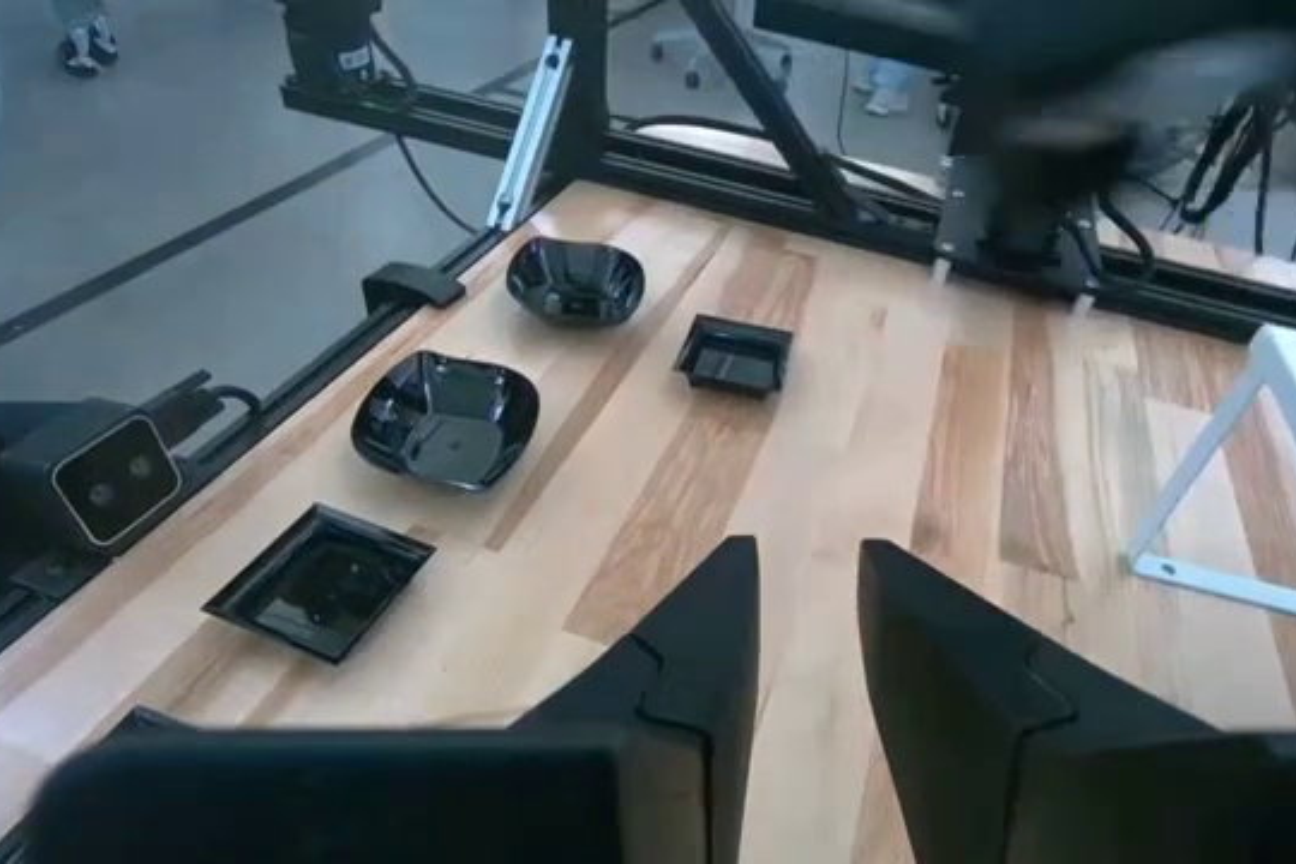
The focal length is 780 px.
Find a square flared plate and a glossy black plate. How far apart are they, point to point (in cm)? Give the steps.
Square flared plate: at (310, 596), depth: about 31.5 cm
Glossy black plate: at (577, 279), depth: about 50.6 cm
Difference in the image plane: about 18.1 cm
Depth difference = 50.6 - 31.5 = 19.1 cm
Total distance = sqrt(difference in the image plane^2 + depth difference^2) = sqrt(18.1^2 + 19.1^2) = 26.3 cm
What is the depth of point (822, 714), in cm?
30.9
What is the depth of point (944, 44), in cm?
101.3
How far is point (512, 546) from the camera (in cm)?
35.4
